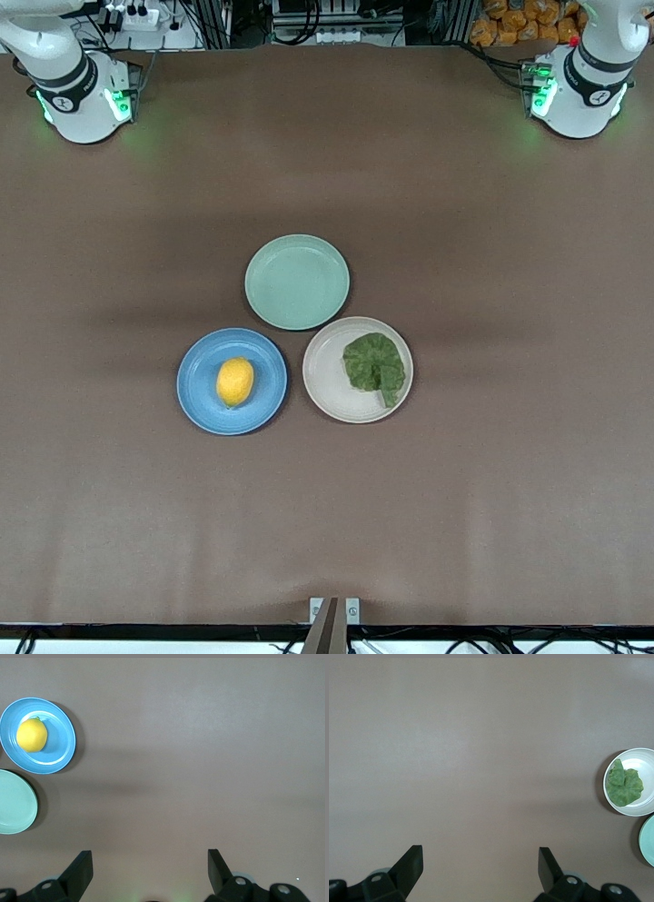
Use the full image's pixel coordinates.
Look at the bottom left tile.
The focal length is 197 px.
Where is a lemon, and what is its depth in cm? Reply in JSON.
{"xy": [32, 735], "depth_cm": 47.6}
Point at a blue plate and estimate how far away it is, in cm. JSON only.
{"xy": [61, 755], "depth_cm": 54.1}
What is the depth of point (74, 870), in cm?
11.9
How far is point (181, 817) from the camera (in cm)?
59.5
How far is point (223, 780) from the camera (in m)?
0.57
